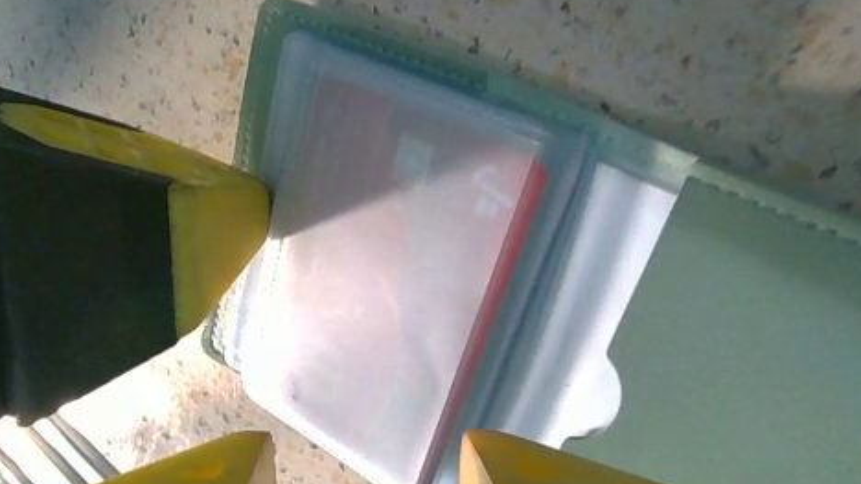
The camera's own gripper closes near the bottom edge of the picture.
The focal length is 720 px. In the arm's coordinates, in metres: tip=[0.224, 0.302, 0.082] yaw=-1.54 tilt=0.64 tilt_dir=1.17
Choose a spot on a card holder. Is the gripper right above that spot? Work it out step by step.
Card holder: at (795, 359)
Where the gripper would land: (540, 319)
Error right in the image ≈ 0.044 m
Error up in the image ≈ 0.000 m
Image right, in the arm's axes = (cos(yaw), sin(yaw)) = (cos(-1.54), sin(-1.54)) = (0.031, -1.000)
Image up, in the arm's axes = (-sin(yaw), cos(yaw)) = (1.000, 0.031)
Move = error right * image right + error up * image up = 0.044 * (0.031, -1.000) + 0.000 * (1.000, 0.031) = (0.001, -0.044) m
Target = tip + move = (0.224, 0.302) + (0.001, -0.044) = (0.225, 0.258) m
Distance to move = sqrt(0.001^2 + (-0.044)^2) = 0.044 m
Lined up (within 0.02 m)? 0.044 >= 0.02, so no
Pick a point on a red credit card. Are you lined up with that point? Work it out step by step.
Red credit card: at (409, 286)
Where the gripper would land: (540, 319)
Error right in the image ≈ -0.028 m
Error up in the image ≈ 0.003 m
Image right, in the arm's axes = (cos(yaw), sin(yaw)) = (cos(-1.54), sin(-1.54)) = (0.031, -1.000)
Image up, in the arm's axes = (-sin(yaw), cos(yaw)) = (1.000, 0.031)
Move = error right * image right + error up * image up = -0.028 * (0.031, -1.000) + 0.003 * (1.000, 0.031) = (0.002, 0.028) m
Target = tip + move = (0.224, 0.302) + (0.002, 0.028) = (0.226, 0.330) m
Distance to move = sqrt(0.002^2 + 0.028^2) = 0.028 m
Lined up (within 0.02 m)? 0.028 >= 0.02, so no
